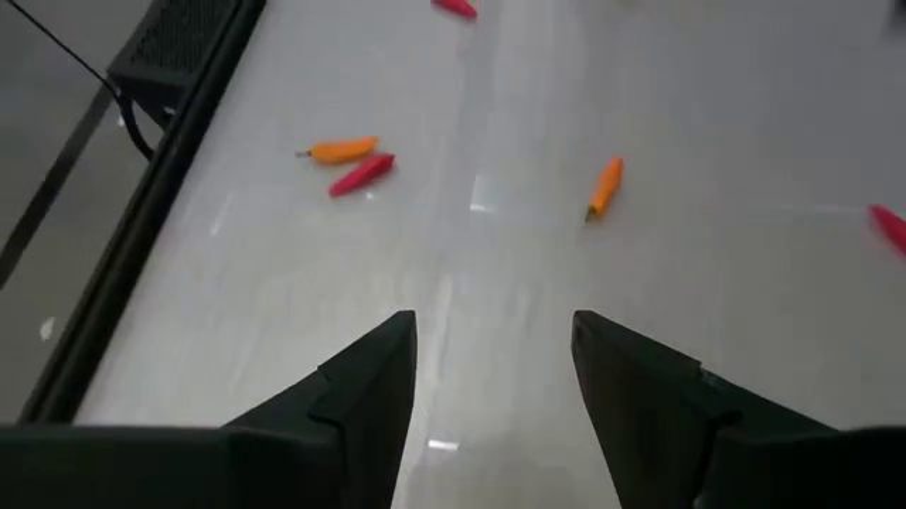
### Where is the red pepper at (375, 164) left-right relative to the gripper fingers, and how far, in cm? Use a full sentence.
Taken left-right from the claw, the red pepper at (375, 164) is located 7.5cm left.

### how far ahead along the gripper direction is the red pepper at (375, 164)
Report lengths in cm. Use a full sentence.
In the pointing direction, the distance still to close between the jaws and the red pepper at (375, 164) is 27.2cm.

